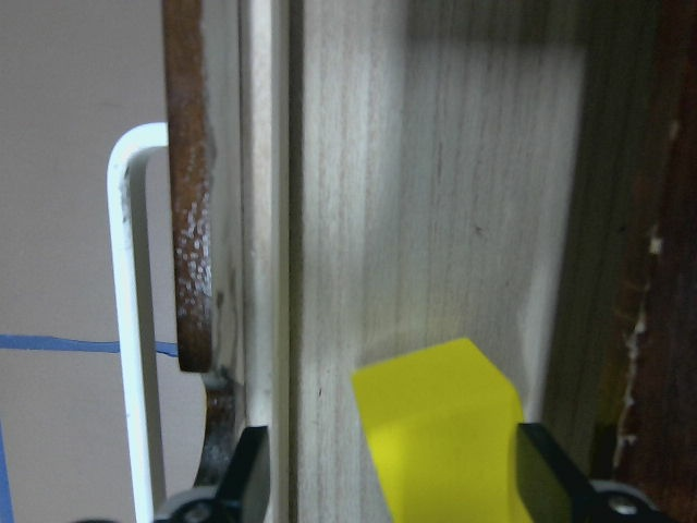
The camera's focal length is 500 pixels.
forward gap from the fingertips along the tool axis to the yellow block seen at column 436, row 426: 0.9 centimeters
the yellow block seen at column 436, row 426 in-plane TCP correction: 1.6 centimeters right, 0.2 centimeters up
